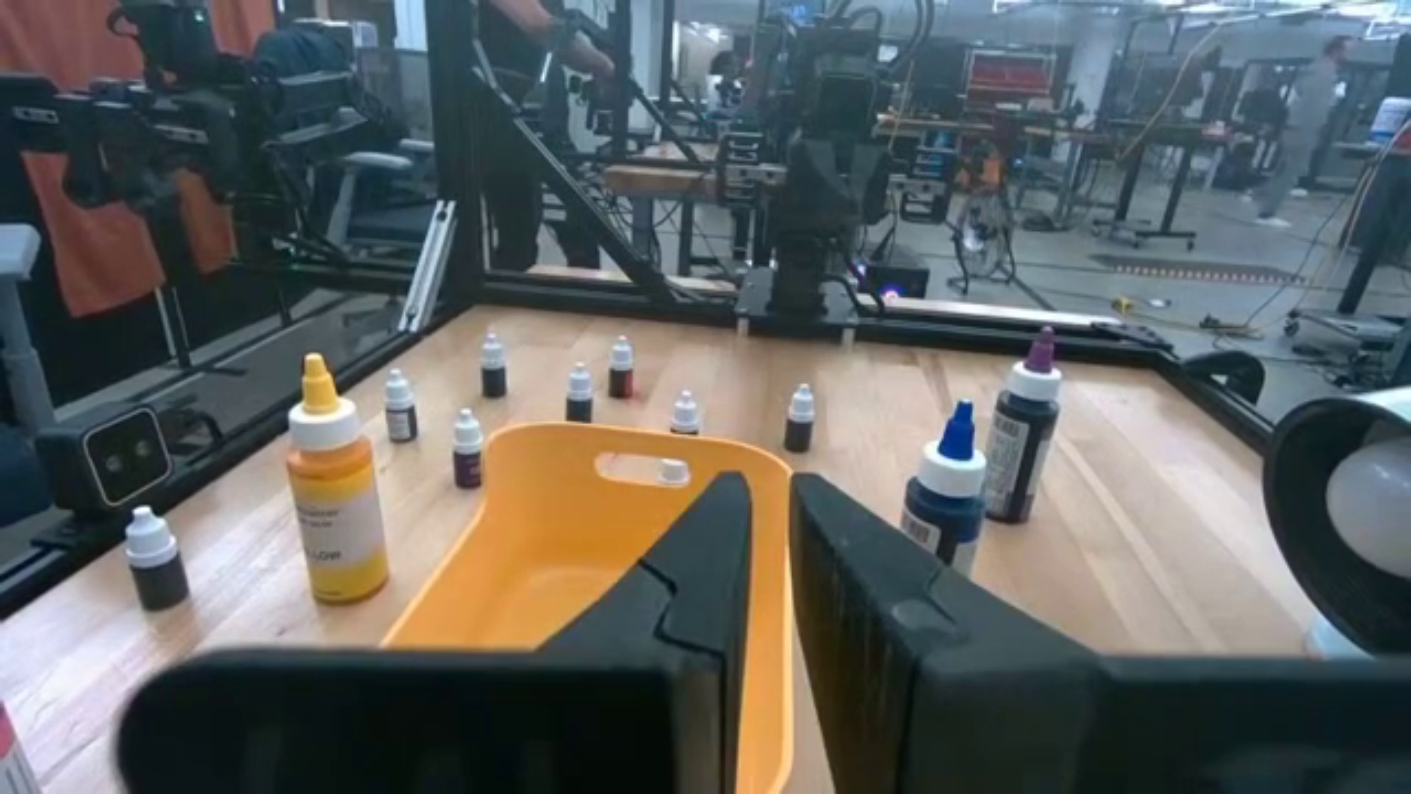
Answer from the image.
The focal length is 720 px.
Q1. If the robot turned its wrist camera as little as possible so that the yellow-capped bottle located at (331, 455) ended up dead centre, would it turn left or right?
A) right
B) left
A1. B) left

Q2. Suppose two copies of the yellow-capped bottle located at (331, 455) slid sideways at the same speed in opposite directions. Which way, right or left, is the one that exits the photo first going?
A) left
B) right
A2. A) left

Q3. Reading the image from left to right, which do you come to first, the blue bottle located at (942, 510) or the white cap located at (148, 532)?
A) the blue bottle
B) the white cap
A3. B) the white cap

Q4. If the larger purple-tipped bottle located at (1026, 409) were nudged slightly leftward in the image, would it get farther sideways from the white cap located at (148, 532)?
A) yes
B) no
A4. B) no

